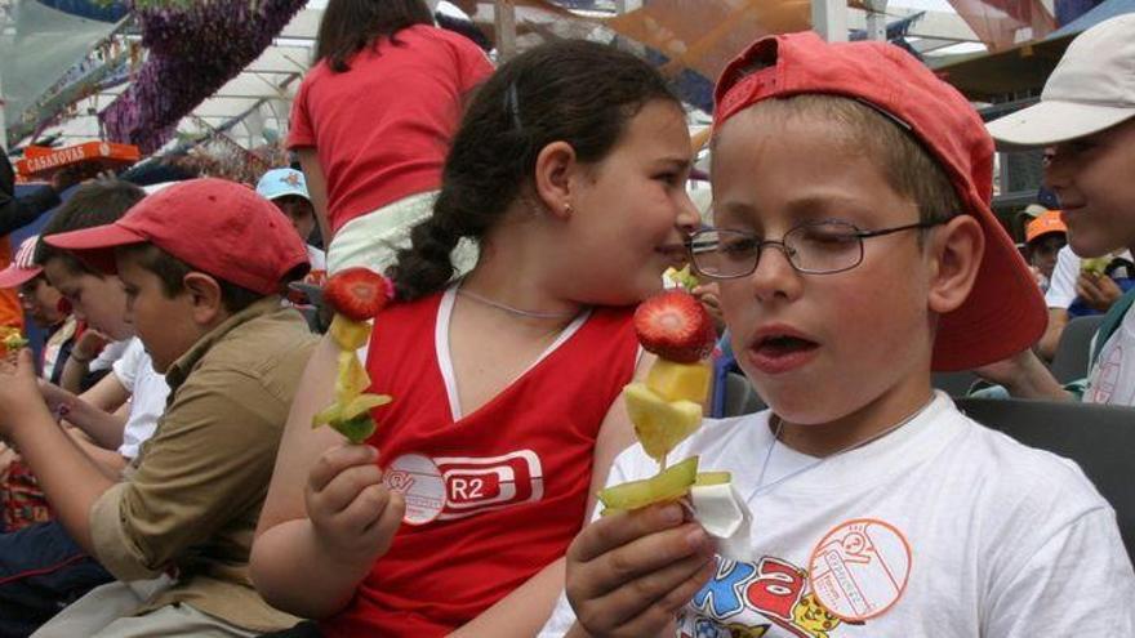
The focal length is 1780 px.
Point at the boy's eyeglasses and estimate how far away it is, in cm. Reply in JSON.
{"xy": [795, 248], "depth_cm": 94.4}
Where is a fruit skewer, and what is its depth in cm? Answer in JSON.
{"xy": [668, 395], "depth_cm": 89.3}
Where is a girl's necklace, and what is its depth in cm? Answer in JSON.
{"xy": [516, 309], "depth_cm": 129.0}
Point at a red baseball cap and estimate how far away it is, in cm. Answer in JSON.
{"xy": [943, 137], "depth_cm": 97.2}
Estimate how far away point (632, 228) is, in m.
1.243
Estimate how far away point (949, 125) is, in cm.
97.8
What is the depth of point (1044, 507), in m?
0.909
